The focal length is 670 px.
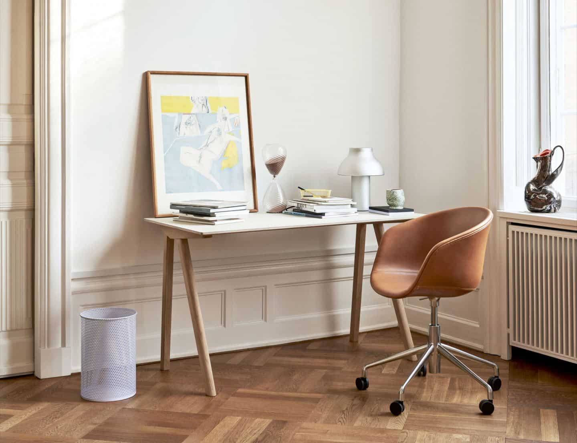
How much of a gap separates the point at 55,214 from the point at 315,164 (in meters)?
1.56

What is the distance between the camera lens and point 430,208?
418cm

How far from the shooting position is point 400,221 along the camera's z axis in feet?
11.8

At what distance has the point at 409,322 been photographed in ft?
14.4

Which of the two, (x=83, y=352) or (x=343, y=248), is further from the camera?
(x=343, y=248)

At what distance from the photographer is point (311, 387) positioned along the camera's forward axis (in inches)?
127

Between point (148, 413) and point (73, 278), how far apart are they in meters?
0.89

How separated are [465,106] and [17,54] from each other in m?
2.44

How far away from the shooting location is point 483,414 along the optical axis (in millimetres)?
2869

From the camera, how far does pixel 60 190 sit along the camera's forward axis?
3.33 m

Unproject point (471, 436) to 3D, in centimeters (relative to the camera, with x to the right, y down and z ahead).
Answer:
(72, 85, 264)

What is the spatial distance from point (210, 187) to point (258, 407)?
127cm

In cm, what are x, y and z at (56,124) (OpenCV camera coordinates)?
(-114, -48, 329)

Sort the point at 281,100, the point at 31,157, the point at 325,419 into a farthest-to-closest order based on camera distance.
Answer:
the point at 281,100 > the point at 31,157 > the point at 325,419

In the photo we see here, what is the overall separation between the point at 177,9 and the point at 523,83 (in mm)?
1917

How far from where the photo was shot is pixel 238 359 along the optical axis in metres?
3.70

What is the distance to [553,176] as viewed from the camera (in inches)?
135

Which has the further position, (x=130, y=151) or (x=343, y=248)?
(x=343, y=248)

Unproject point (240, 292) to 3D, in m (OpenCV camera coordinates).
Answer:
(-0.28, 0.41, 3.86)

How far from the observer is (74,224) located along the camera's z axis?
341cm

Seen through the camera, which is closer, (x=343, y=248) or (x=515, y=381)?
(x=515, y=381)

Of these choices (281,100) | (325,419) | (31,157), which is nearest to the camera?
(325,419)

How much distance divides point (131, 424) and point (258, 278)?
1.34m
